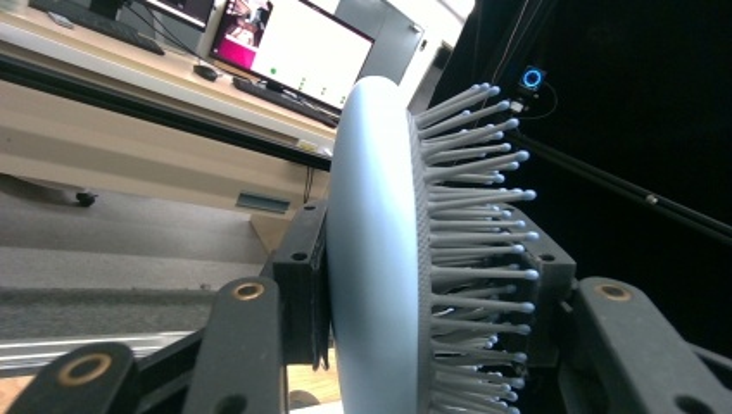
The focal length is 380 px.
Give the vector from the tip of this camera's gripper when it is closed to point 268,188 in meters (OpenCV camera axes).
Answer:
(-0.389, -0.078, 1.335)

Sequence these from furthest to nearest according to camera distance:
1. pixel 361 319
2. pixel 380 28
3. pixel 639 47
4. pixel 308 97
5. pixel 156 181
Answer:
pixel 380 28
pixel 308 97
pixel 156 181
pixel 639 47
pixel 361 319

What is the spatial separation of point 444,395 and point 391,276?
0.033 meters

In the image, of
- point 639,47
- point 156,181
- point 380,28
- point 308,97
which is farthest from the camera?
point 380,28

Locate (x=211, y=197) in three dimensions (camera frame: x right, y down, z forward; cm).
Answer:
(-56.4, -3.5, 135.9)

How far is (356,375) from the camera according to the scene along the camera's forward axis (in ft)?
0.246

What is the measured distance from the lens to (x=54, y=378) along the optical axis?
5.3 cm

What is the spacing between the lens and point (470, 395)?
8.3cm

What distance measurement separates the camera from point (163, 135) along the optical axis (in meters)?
1.167

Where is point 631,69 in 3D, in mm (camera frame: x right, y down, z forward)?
(778, -404, 1093)

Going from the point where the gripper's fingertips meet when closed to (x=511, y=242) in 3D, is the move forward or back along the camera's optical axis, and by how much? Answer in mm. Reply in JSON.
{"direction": "back", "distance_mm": 26}

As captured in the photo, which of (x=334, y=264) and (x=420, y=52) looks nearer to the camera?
(x=334, y=264)

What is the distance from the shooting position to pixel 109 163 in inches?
44.81

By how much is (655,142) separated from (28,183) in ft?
7.335

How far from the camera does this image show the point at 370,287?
0.073 m

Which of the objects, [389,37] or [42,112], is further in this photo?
[389,37]

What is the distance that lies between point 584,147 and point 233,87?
1.205 metres

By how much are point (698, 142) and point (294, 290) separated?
48.92 inches

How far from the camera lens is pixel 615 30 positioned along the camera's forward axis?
3.693 ft

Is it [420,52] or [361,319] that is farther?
[420,52]

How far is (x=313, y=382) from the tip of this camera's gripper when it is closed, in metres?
0.415

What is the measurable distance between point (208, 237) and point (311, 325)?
1.845 metres

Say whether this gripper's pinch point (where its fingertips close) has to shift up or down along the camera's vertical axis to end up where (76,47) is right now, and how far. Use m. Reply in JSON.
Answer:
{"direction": "up", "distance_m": 0.411}

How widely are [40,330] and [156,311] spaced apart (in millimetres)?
297

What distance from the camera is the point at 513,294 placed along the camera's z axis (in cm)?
8.3

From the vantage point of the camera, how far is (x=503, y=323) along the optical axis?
0.082m

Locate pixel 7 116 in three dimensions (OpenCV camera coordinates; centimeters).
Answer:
(-92.9, -23.5, 96.4)
